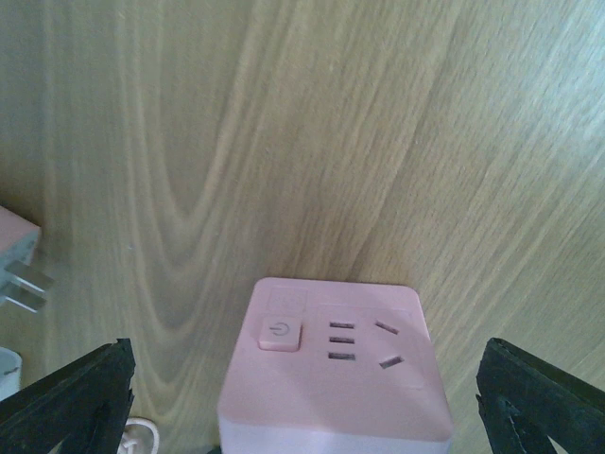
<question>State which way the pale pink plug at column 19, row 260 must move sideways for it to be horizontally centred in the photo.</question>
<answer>Right.</answer>
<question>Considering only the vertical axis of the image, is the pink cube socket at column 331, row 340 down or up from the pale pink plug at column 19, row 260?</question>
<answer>Down.</answer>
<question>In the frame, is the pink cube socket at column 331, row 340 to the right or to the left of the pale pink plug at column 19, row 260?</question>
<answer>Right.</answer>
